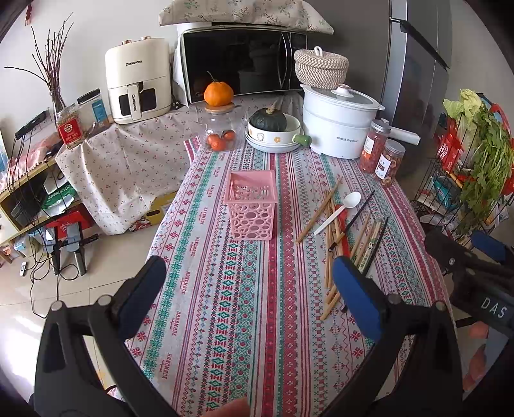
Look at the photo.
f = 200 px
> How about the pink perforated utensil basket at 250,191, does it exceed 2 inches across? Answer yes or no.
yes
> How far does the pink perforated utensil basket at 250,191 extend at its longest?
Maybe 4.6 inches.
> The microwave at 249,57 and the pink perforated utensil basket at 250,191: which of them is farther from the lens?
Looks like the microwave.
